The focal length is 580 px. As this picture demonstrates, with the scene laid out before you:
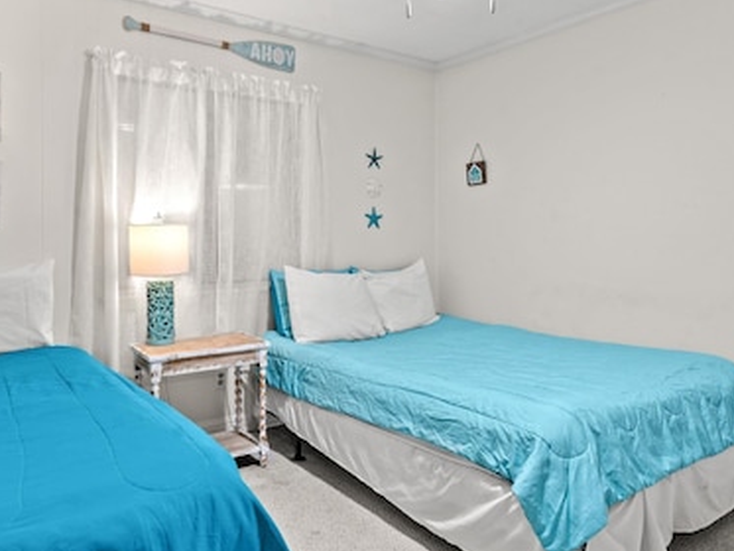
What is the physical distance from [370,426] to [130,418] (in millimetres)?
1198

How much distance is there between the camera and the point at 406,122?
423cm

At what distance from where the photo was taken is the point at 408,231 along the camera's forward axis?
427 centimetres

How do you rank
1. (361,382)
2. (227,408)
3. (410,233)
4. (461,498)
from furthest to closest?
1. (410,233)
2. (227,408)
3. (361,382)
4. (461,498)

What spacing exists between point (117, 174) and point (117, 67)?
554 millimetres

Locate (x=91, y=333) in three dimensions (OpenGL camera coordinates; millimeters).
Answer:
(-1411, -293, -2926)

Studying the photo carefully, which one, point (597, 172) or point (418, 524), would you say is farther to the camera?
point (597, 172)

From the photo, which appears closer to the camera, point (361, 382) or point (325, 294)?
point (361, 382)

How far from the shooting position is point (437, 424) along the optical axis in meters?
2.25

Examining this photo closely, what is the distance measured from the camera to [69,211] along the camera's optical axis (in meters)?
2.87

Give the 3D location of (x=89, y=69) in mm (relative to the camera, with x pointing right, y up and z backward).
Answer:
(-1431, 1060, -2878)

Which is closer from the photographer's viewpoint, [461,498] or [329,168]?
[461,498]

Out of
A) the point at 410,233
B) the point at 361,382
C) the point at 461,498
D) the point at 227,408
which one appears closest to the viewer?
the point at 461,498

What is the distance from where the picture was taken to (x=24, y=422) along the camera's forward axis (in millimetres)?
1626

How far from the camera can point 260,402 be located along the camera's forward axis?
10.1ft

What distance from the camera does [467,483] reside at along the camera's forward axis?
2.17 m

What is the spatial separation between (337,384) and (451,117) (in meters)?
2.38

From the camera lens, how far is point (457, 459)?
220cm

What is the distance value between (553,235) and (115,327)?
259cm

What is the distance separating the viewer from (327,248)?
3.80 m

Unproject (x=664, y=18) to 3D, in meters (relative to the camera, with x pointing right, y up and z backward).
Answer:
(1.55, 1.35, -3.06)

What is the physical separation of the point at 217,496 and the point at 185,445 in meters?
0.23

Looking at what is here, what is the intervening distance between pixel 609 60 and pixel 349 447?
254cm
